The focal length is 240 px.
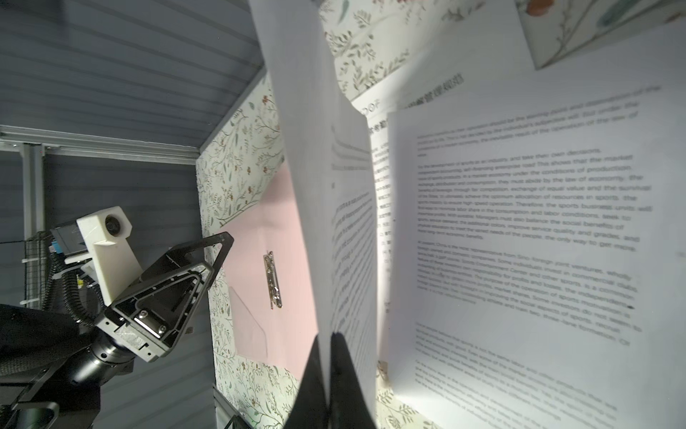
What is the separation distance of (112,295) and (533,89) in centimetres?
40.3

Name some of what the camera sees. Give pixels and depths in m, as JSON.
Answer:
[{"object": "clip strip", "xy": [273, 280], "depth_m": 0.464}]

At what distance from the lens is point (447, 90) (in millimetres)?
223

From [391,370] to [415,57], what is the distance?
0.323 m

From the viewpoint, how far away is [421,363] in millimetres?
253

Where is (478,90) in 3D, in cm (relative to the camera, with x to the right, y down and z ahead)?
(12.6, -9.5, 20.5)

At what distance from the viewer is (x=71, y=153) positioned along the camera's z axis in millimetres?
664

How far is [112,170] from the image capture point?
71.9 cm

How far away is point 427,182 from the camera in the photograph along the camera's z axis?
241 millimetres

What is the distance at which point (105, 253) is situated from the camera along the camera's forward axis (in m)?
0.236

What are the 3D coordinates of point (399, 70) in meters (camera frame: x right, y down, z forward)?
(0.073, -0.139, 0.257)

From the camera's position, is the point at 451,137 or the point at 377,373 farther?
the point at 377,373

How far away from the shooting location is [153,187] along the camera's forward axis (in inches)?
30.71

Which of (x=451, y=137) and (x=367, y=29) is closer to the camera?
(x=451, y=137)

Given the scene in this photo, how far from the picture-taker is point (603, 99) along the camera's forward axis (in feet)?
0.505

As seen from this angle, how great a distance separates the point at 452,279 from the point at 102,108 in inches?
30.95

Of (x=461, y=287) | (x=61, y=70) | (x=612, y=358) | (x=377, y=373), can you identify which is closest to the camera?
(x=612, y=358)

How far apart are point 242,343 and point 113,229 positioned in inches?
18.21
